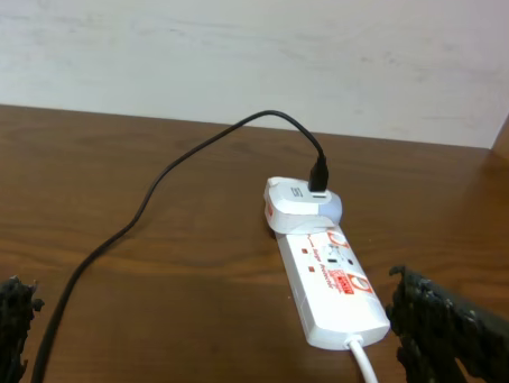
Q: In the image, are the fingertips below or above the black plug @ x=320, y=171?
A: The fingertips appear below the black plug @ x=320, y=171 in the image.
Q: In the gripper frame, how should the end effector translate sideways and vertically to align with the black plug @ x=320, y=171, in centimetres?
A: The in-plane displacement from the gripper axis to the black plug @ x=320, y=171 amounts to 11.2 cm right and 6.8 cm down.
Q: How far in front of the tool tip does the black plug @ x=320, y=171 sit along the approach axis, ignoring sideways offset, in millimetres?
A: Moving straight along its axis, the tool tip reaches the level of the black plug @ x=320, y=171 after 252 mm.
